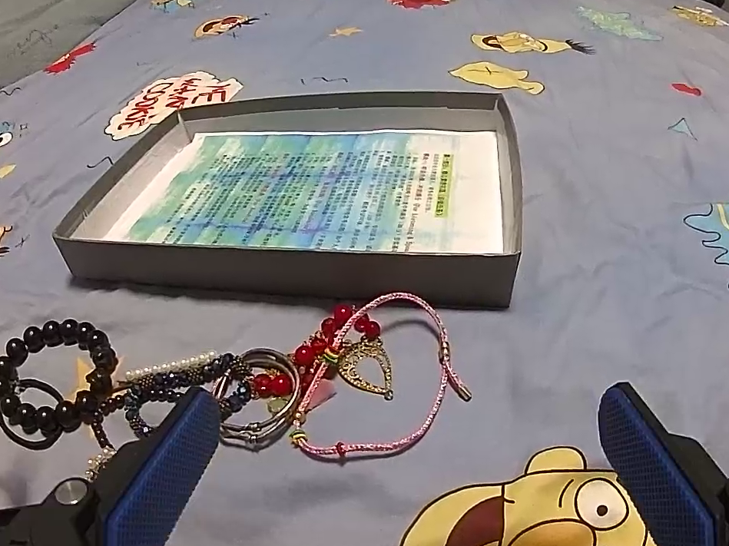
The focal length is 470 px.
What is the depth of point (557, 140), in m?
0.37
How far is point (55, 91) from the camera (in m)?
0.54
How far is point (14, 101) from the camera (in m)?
0.52
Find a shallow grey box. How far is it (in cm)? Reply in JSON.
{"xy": [446, 279], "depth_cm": 22.9}
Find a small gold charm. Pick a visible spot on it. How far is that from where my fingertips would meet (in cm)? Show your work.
Where the fingertips would meet: pixel (408, 391), depth ≈ 12.9 cm
Small gold charm: pixel (369, 349), depth ≈ 22.1 cm
Forward = object depth − fingertip depth = 22.1 − 12.9 = 9.2 cm
Right of the fingertips ≈ -1.7 cm
Down from the fingertips ≈ 0.5 cm
Distance = √(forward² + right² + down²) = √(9.2² + (-1.7)² + 0.5²) = 9.4 cm
